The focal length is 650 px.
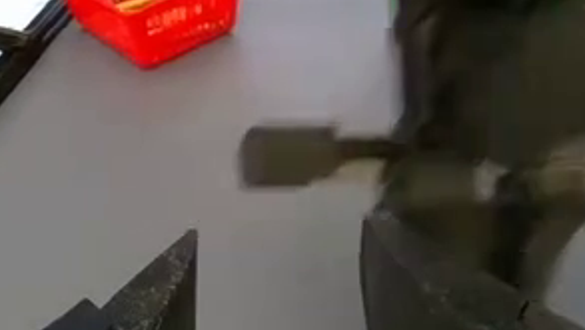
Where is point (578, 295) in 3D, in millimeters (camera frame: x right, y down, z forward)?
(124, 57, 306)

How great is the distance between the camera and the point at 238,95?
0.454 metres

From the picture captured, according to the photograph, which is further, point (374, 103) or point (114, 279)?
point (374, 103)

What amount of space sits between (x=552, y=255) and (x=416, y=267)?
0.177 meters

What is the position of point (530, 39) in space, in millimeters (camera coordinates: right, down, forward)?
(66, -36, 191)

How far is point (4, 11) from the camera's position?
2.612 metres

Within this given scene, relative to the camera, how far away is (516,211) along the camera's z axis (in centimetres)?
23.1

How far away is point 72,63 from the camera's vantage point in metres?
0.512

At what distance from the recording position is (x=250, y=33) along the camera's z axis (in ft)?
1.725

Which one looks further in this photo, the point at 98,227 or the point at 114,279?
the point at 98,227

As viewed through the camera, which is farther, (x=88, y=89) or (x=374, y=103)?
(x=88, y=89)

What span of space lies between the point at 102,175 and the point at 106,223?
0.046m

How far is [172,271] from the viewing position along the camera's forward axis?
83 mm

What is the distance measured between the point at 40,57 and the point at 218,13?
0.517 ft

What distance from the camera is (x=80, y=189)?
386 millimetres

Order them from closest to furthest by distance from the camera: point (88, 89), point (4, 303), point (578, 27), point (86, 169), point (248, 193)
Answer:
point (578, 27) < point (4, 303) < point (248, 193) < point (86, 169) < point (88, 89)

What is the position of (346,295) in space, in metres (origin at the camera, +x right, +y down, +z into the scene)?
(0.024, 0.061, 0.313)

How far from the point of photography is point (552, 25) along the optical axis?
0.610ft

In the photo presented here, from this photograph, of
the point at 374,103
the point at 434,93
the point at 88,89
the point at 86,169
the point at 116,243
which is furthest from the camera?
the point at 88,89

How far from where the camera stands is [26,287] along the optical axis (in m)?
0.325

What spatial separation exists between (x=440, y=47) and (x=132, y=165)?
0.232 metres

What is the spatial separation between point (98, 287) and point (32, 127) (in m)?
0.172

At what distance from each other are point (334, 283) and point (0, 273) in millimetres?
177
